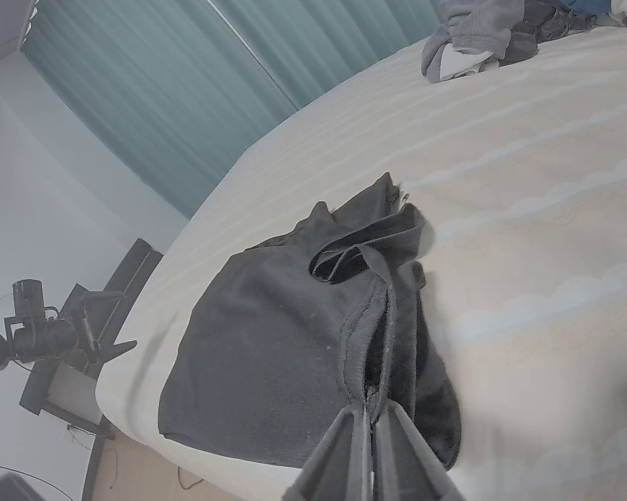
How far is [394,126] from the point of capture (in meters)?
0.36

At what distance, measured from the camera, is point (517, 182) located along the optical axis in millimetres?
152

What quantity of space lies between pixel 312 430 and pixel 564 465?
0.400 ft

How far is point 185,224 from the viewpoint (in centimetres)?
256.3

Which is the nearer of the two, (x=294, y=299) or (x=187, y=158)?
(x=294, y=299)

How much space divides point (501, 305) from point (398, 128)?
0.31 metres

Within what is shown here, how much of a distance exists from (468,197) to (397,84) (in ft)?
1.63

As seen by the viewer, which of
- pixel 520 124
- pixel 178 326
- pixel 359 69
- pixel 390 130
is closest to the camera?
pixel 520 124

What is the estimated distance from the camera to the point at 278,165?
64.6cm

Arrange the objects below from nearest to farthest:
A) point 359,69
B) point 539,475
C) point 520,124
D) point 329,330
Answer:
point 539,475
point 329,330
point 520,124
point 359,69

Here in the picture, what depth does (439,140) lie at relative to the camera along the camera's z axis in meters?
0.25

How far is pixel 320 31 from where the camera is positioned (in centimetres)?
123.8

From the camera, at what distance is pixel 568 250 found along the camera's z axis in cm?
10.0

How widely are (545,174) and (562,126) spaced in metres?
0.07

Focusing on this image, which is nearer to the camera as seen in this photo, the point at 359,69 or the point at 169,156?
the point at 359,69

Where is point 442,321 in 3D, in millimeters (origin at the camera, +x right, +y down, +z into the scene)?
(72, 40, 131)

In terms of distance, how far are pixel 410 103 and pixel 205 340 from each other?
444 mm

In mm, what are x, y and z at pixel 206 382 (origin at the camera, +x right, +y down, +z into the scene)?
(-95, 109, 203)

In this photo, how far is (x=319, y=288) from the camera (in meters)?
0.18

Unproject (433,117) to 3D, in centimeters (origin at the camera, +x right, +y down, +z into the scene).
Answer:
(15.1, -17.9, 30.0)

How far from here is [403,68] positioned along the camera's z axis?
63.3 centimetres

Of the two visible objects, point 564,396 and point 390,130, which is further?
point 390,130

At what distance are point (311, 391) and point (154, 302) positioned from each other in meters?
0.67
